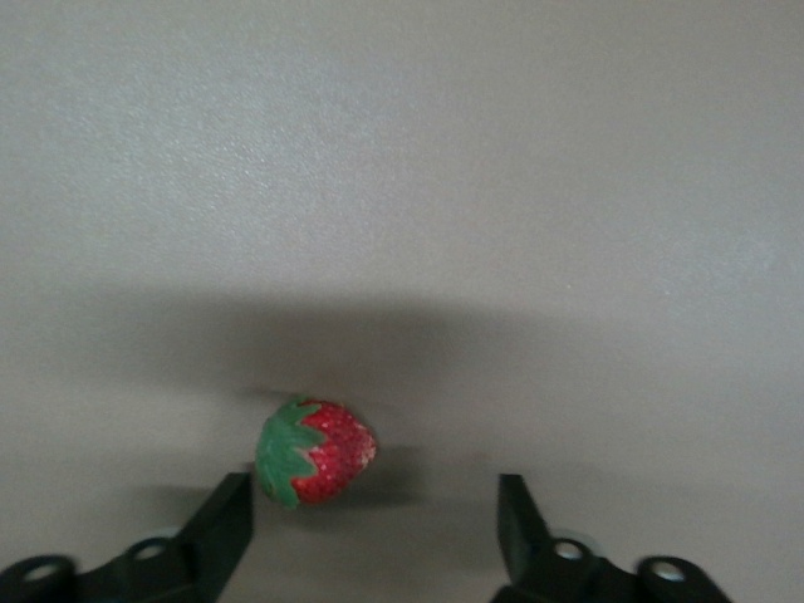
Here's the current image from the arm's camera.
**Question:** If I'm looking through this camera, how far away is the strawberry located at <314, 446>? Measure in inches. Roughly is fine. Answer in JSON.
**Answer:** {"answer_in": 6}

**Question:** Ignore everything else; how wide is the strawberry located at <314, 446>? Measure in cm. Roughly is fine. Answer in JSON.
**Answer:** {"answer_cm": 3}

